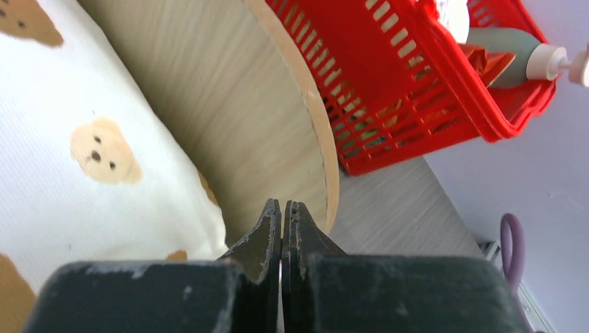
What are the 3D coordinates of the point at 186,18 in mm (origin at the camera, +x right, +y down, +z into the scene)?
(-59, -81, 174)

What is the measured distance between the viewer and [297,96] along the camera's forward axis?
0.503 ft

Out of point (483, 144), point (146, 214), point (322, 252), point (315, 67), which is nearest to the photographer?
point (322, 252)

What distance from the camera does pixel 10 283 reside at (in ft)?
0.41

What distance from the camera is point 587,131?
0.48 m

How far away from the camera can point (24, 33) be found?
15.7cm

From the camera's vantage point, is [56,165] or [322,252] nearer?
[322,252]

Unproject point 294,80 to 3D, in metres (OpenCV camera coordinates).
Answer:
(0.000, -0.040, 0.150)

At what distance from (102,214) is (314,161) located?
0.356 feet

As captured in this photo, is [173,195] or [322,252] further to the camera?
[173,195]

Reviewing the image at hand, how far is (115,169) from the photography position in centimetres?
16.5

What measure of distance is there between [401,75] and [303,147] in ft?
0.77

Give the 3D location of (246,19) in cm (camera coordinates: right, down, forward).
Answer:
(-2.2, -6.9, 14.9)

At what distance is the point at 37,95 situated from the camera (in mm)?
150

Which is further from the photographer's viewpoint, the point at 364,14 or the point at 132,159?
the point at 364,14

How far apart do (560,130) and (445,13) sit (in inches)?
11.58

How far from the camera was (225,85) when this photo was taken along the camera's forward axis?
18.4 centimetres

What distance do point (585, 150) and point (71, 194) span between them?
0.65 metres

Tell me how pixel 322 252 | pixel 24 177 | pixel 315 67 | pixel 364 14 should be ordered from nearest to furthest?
1. pixel 322 252
2. pixel 24 177
3. pixel 364 14
4. pixel 315 67

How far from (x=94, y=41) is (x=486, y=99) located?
314 millimetres

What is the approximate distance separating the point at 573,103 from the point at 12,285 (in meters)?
0.65

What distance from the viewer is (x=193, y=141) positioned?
0.24 meters

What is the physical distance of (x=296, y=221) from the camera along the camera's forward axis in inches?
4.46
